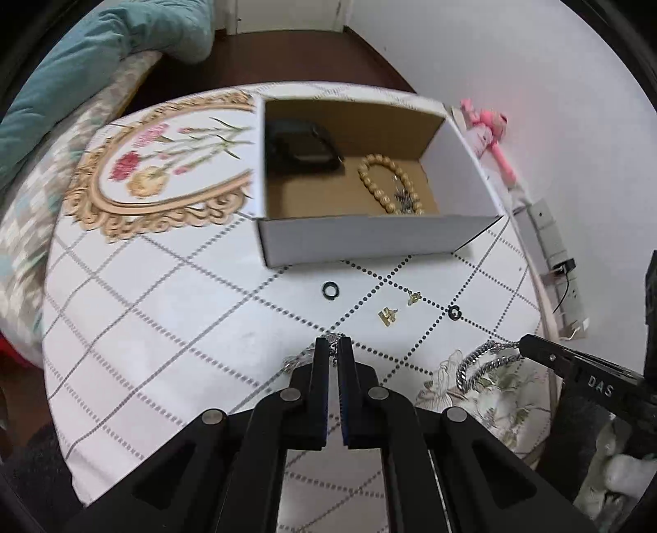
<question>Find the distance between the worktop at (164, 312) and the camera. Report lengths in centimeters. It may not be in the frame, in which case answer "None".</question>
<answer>16.4 cm</answer>
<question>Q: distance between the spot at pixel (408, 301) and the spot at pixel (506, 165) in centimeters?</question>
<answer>73.6 cm</answer>
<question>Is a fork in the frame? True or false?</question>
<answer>False</answer>
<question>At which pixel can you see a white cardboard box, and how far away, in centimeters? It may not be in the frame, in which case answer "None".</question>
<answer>(370, 242), 17.4 cm</answer>
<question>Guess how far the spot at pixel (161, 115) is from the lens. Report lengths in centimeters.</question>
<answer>22.4 cm</answer>
